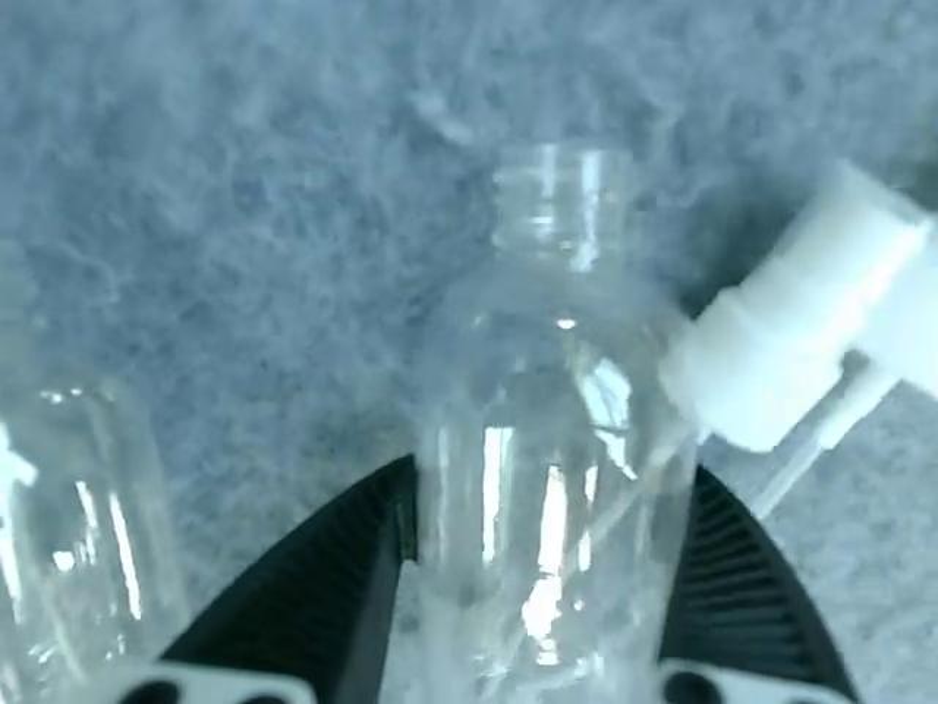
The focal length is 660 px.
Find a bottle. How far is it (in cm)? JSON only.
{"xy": [554, 448], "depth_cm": 10.9}
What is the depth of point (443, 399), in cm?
11.2
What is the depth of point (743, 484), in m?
0.129
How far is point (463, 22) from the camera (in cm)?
10.0
